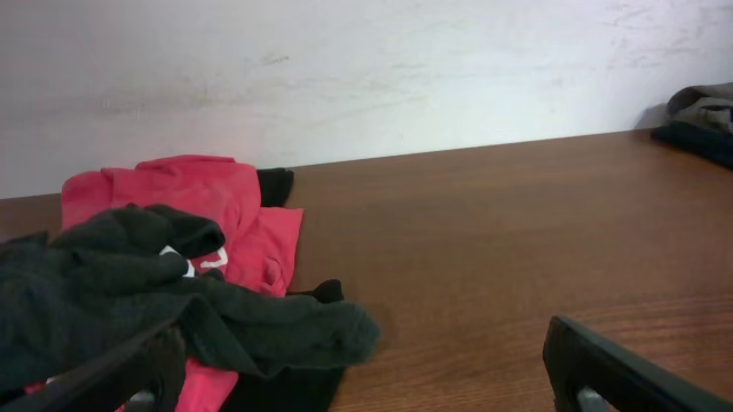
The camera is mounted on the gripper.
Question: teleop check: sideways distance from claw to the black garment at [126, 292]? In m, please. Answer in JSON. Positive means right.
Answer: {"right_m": -0.160}

